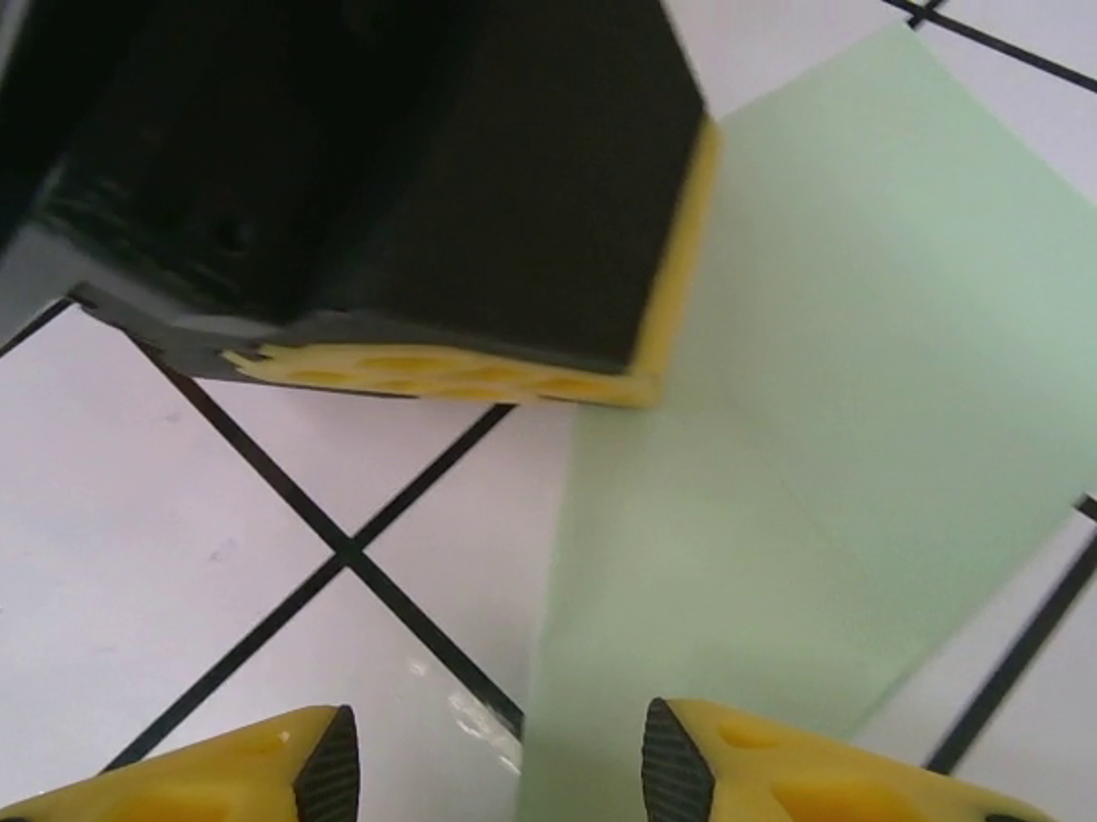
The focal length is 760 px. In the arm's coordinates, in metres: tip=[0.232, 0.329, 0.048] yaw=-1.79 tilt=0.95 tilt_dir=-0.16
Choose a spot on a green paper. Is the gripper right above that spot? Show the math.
Green paper: at (870, 437)
Spot straight below the gripper: (522, 774)
Gap right in the image: about 0.071 m
Gap up in the image: about 0.059 m
Image right, in the arm's axes = (cos(yaw), sin(yaw)) = (cos(-1.79), sin(-1.79)) = (-0.217, -0.976)
Image up, in the arm's axes = (-sin(yaw), cos(yaw)) = (0.976, -0.217)
Move = gap right * image right + gap up * image up = 0.071 * (-0.217, -0.976) + 0.059 * (0.976, -0.217) = (0.042, -0.082) m
New position = tip + move = (0.232, 0.329) + (0.042, -0.082) = (0.274, 0.247) m
Length of the move = sqrt(0.042^2 + (-0.082)^2) = 0.092 m
Lined up (within 0.02 m)? 0.092 >= 0.02, so no
